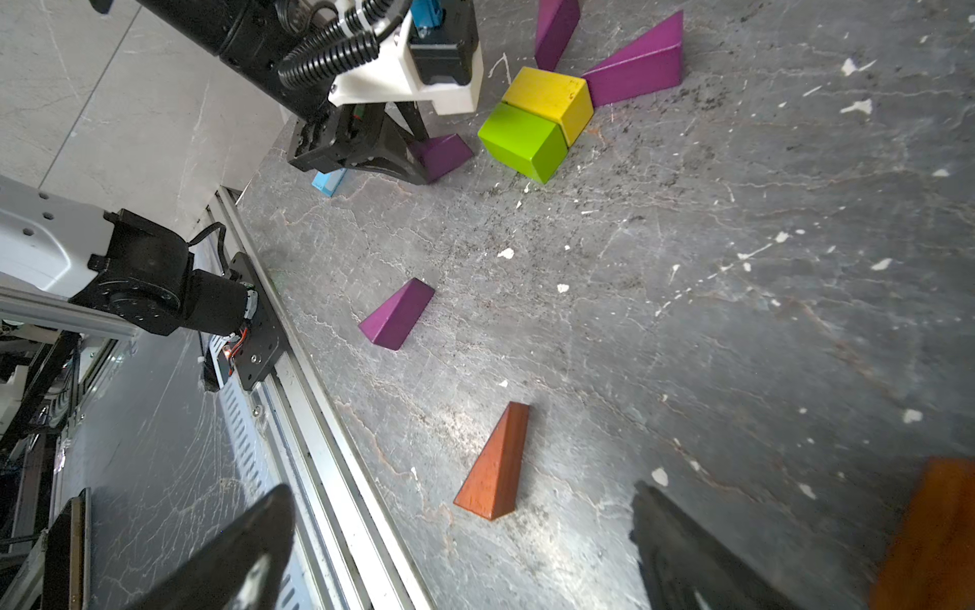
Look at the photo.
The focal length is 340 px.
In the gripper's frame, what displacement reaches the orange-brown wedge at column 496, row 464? right by 1.3 cm, then down by 6.9 cm, then forward by 6.9 cm
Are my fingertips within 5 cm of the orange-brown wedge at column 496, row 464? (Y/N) N
